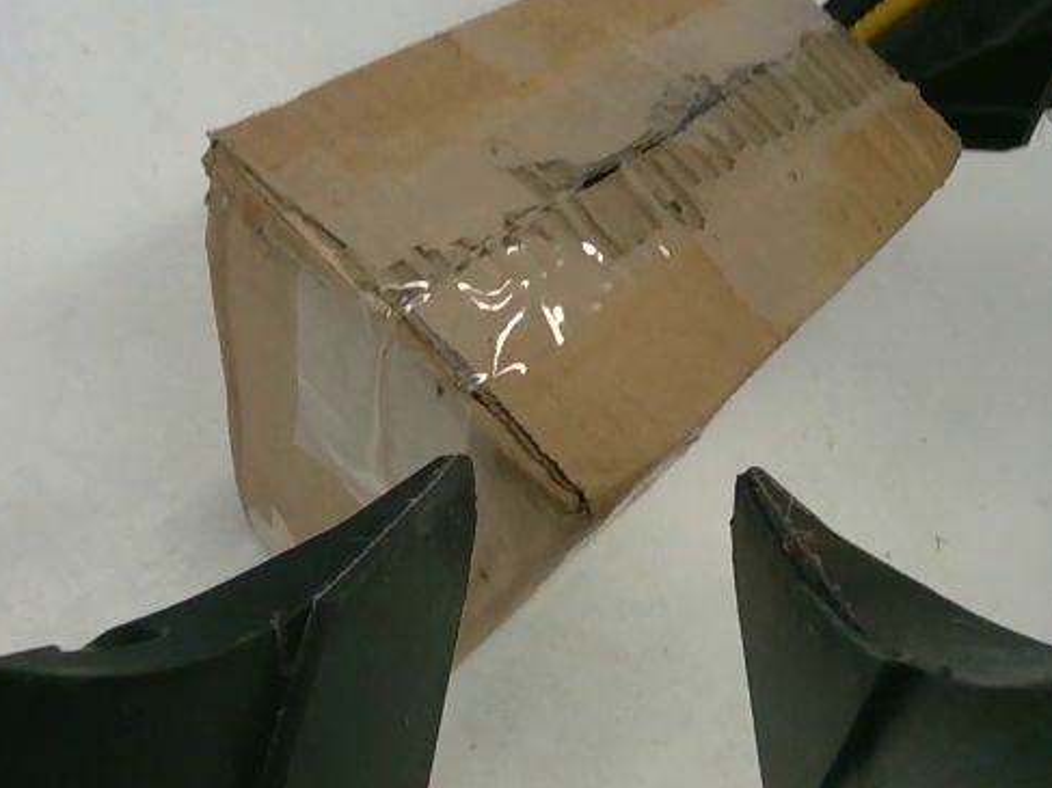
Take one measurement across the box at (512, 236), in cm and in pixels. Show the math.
Real span ≈ 10.6 cm
Opposite edges: (354, 72), (697, 428)
Span in the image = √((697 - 354)² + (428 - 72)²) = 494 px
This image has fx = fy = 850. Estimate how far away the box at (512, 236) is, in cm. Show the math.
Distance = focal length × real span / span in the image = 850 × 10.6 / 494 = 18.2 cm
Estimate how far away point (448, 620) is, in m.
0.131
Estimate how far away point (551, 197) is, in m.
0.177
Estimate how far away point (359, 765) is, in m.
0.091
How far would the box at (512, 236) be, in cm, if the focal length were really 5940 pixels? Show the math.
Distance = focal length × real span / span in the image = 5940 × 10.6 / 494 = 127.5 cm
